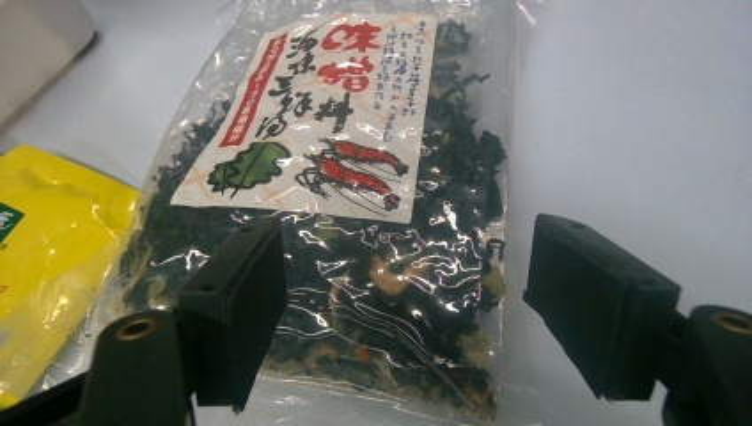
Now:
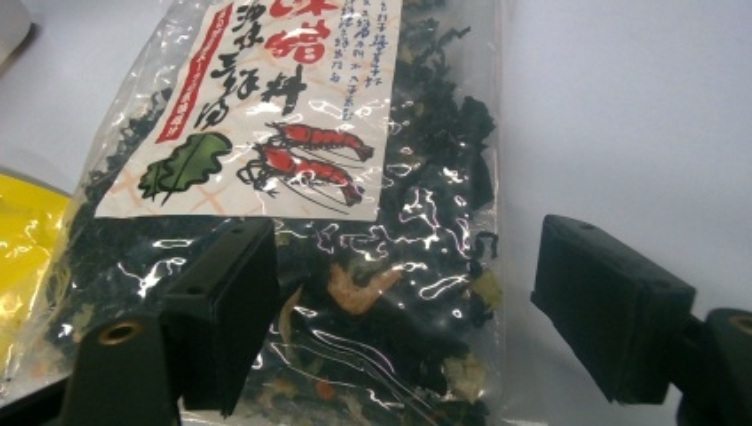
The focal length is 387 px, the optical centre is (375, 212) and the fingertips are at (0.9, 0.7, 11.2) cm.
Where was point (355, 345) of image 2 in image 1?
[390, 318]
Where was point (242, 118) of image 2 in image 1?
[298, 132]
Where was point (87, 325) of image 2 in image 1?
[160, 293]
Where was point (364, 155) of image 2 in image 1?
[400, 171]
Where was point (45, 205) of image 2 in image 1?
[110, 191]
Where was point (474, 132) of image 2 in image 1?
[489, 160]
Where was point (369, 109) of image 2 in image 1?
[405, 134]
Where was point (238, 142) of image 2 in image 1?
[296, 152]
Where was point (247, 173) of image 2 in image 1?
[304, 177]
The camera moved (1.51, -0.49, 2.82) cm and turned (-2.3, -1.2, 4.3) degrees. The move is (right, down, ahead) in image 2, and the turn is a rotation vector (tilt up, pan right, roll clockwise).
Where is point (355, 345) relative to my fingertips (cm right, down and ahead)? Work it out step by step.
Match in image 1: (390, 318)
Lens distortion: small
With the camera's turn undone = (390, 318) rotated by (2.3, 1.2, -4.3) degrees = (405, 300)
Disparity in x = 405 − 355 = 50 px
Pixels from centre = 405 − 375 = 30 px
Depth = (focal length × move right − pixels from centre × move ahead) ÷ disparity = (387 × 1.51 − 30 × 2.82) ÷ 50 = (584.37 − 84.6) ÷ 50 = 499.77 ÷ 50 = 10.0 cm
Right of the camera = (x − centre x) × depth ÷ focal length = (355 − 375) × 10.0 ÷ 387 = -0.5 cm
Down from the camera = (y − centre y) × depth ÷ focal length = (345 − 212) × 10.0 ÷ 387 = 3.4 cm
From the fingertips = (right, down, depth) − fingertips = (-0.5, 3.4, 10.0) − (0.9, 0.7, 11.2) = (-1.4, 2.7, -1.2) cm
Between the fingers? no
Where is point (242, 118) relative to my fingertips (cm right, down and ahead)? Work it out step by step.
Match in image 1: (298, 132)
Lens distortion: small
With the camera's turn undone = (298, 132) rotated by (2.3, 1.2, -4.3) degrees = (299, 122)
Disparity in x = 299 − 242 = 57 px
Pixels from centre = 299 − 375 = -76 px
Depth = (focal length × move right − pixels from centre × move ahead) ÷ disparity = (387 × 1.51 − (-76) × 2.82) ÷ 57 = (584.37 − (-214.32)) ÷ 57 = 798.69 ÷ 57 = 14.0 cm
Right of the camera = (x − centre x) × depth ÷ focal length = (242 − 375) × 14.0 ÷ 387 = -4.8 cm
Down from the camera = (y − centre y) × depth ÷ focal length = (118 − 212) × 14.0 ÷ 387 = -3.4 cm
From the fingertips = (right, down, depth) − fingertips = (-4.8, -3.4, 14.0) − (0.9, 0.7, 11.2) = (-5.7, -4.1, 2.8) cm
Between the fingers? no
